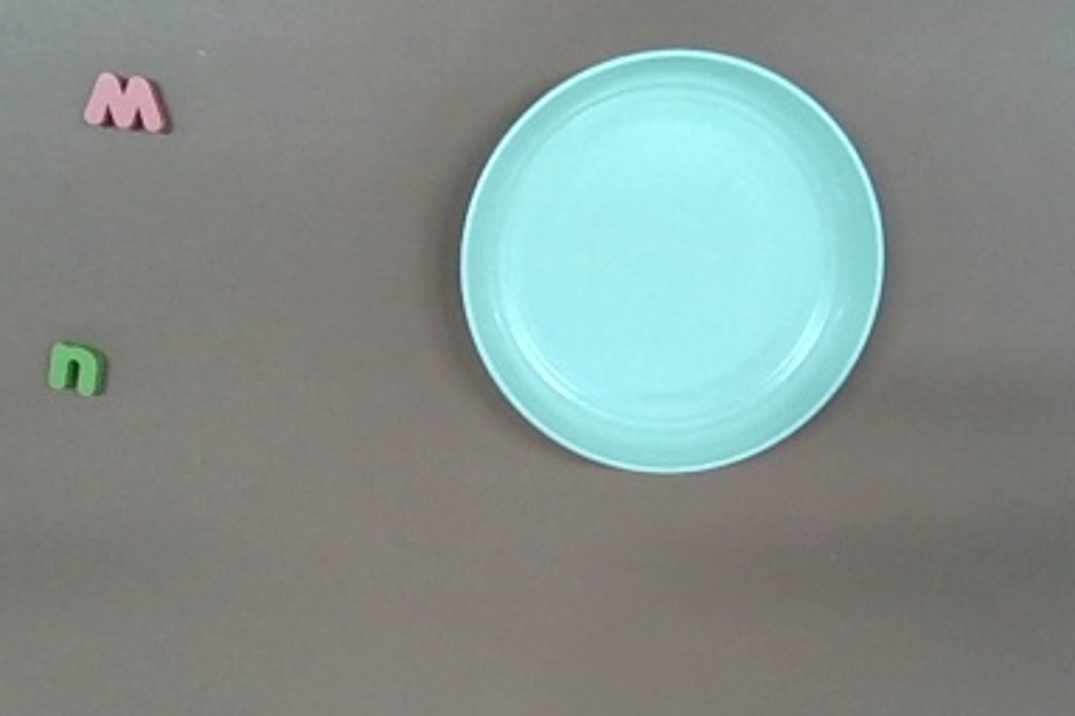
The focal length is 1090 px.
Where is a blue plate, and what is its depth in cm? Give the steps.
Position in the image: (672, 237)
Edge pixels: (461, 261), (882, 261)
Span in pixels = 882 − 461 = 421 px
Actual span ≈ 19.7 cm
Depth = focal length × actual span / span in pixels = 1090 × 19.7 / 421 = 51.0 cm
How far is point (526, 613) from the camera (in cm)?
58.0
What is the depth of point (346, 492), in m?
0.563
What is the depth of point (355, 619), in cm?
58.1
